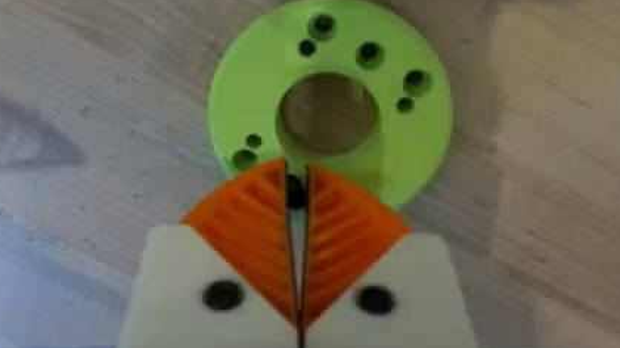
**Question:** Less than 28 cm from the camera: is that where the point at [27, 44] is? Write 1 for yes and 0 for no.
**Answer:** 1

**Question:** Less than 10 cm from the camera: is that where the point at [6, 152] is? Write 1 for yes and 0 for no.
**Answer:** 0

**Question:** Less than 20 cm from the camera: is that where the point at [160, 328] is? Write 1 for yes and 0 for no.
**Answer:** 1

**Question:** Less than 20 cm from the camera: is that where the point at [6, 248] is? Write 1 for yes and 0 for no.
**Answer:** 0

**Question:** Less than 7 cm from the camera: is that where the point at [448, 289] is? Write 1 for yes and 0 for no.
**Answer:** 0

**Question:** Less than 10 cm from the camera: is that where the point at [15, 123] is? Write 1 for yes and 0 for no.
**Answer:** 0

